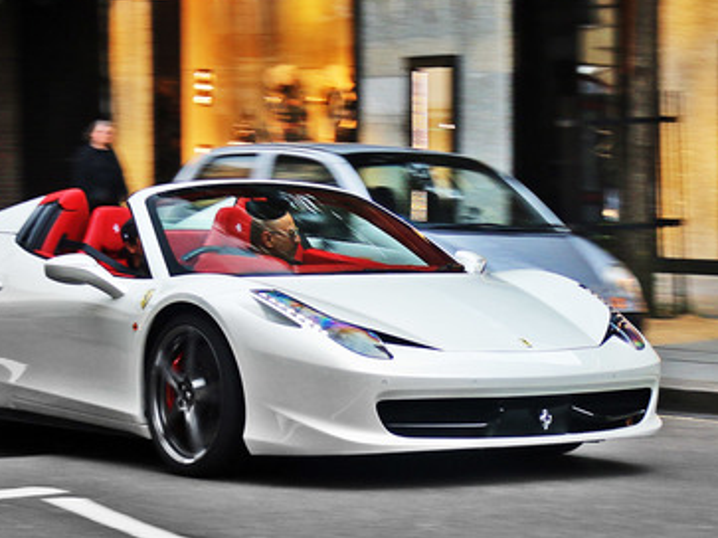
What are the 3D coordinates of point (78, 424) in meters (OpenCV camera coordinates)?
(-1.17, 0.65, 8.06)

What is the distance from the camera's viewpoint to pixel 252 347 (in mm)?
7132

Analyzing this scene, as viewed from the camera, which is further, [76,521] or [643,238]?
[643,238]

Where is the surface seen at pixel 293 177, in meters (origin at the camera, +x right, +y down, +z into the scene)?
(-0.41, -0.57, 12.12)

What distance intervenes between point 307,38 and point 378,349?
14.6m

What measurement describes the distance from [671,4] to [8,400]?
12.4 metres

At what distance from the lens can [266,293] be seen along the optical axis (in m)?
7.31

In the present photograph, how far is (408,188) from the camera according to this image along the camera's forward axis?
12.0 meters

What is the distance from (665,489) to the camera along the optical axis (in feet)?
24.1

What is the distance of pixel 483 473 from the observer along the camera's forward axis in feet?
25.0

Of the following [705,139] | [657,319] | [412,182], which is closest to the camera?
[412,182]

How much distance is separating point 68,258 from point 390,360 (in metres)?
1.61

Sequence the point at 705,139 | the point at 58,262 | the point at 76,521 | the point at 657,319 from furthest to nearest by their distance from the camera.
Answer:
the point at 705,139 → the point at 657,319 → the point at 58,262 → the point at 76,521

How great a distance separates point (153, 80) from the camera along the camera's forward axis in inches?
918

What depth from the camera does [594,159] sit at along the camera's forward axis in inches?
747

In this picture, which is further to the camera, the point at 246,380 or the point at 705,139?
the point at 705,139

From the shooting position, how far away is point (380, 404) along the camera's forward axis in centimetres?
698

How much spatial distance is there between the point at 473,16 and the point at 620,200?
5990 millimetres

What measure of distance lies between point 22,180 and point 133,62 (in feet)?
8.52

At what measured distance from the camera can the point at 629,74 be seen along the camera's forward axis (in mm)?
18981

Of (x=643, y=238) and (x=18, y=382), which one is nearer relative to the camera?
(x=18, y=382)

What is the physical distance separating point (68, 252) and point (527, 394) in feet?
7.74

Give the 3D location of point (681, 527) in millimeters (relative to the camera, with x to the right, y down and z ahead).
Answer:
(1070, 857, 6526)
